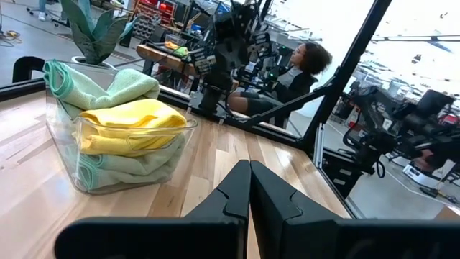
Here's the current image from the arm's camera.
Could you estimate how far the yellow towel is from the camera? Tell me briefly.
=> Roughly 30.7 centimeters from the viewpoint.
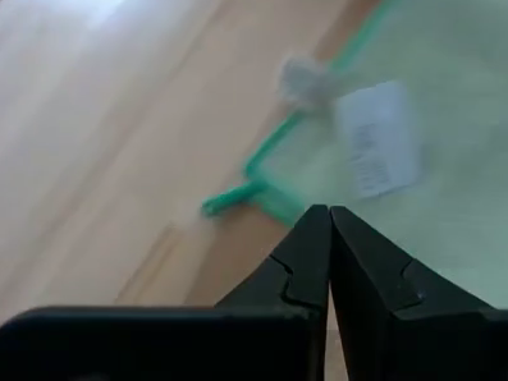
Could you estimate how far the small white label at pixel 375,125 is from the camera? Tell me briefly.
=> Roughly 22.0 centimeters from the viewpoint.
